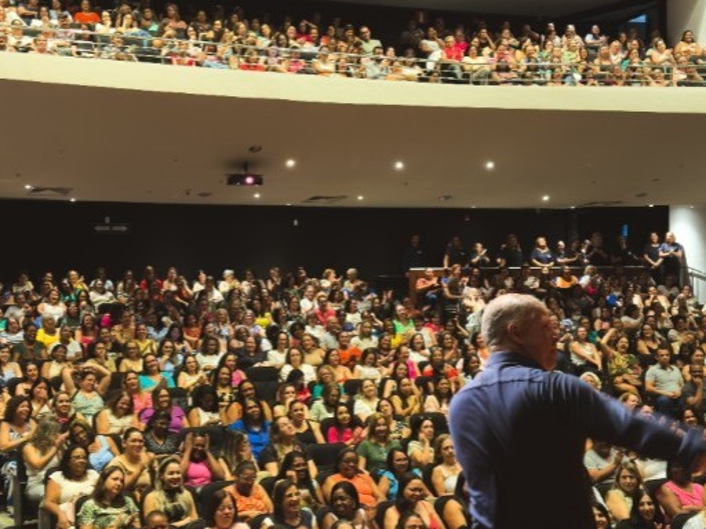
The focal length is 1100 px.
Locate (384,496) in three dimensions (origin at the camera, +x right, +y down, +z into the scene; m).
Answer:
(0.17, 1.29, 6.08)

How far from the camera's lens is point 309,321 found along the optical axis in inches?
417

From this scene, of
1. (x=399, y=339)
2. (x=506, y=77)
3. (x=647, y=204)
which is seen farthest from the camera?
(x=647, y=204)

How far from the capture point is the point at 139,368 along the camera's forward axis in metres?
8.41

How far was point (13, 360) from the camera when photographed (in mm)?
8034

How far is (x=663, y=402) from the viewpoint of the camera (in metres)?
8.85

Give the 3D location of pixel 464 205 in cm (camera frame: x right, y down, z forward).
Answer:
(161, -85, 1634)

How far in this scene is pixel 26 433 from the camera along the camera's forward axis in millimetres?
6556

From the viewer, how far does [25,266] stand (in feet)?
48.5

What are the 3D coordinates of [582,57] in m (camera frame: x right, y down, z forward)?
(2.72, -2.47, 13.49)

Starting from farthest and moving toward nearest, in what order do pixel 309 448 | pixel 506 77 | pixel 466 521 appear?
1. pixel 506 77
2. pixel 309 448
3. pixel 466 521

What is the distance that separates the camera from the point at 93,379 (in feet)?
24.1

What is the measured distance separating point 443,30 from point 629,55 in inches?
101

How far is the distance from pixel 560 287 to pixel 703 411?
4840 mm

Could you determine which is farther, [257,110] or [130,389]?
[257,110]

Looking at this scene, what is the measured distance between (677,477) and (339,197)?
968 centimetres

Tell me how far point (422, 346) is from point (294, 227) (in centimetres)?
677

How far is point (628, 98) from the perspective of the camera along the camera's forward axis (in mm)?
12424

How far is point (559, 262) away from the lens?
14.2m

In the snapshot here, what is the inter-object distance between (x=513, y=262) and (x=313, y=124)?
3550 millimetres

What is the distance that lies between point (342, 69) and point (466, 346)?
3.75 m

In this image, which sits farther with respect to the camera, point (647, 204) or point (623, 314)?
point (647, 204)

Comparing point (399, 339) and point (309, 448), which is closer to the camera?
point (309, 448)
